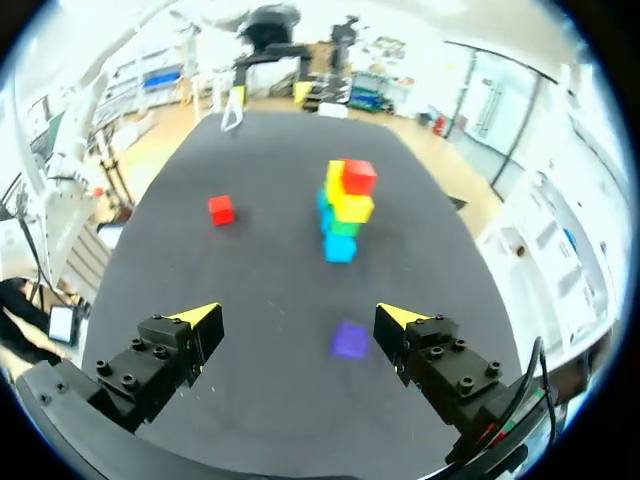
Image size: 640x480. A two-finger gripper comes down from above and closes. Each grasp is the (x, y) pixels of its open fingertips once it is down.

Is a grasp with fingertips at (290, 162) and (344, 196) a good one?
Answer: No

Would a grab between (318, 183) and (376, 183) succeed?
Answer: Yes

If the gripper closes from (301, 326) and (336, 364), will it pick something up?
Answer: No

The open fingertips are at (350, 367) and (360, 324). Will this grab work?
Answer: Yes

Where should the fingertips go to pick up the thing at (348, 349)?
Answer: [[323, 336], [369, 349]]

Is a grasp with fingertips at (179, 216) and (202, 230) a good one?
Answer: No

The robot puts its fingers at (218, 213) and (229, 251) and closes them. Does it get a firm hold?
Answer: No

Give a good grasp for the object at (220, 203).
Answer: [[205, 217], [238, 210]]

